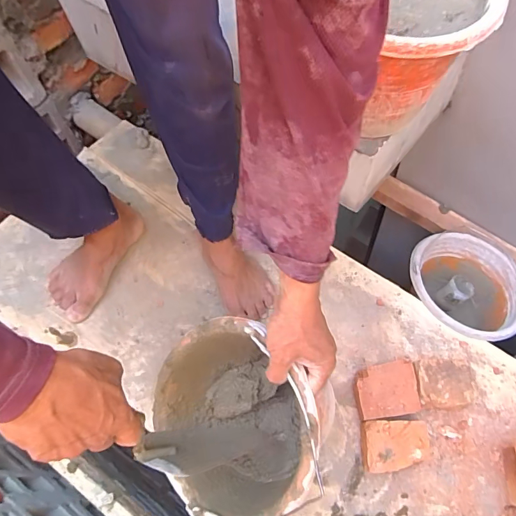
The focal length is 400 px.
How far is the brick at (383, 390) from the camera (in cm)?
68.9
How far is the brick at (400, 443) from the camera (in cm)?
66.1
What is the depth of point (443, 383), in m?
0.675
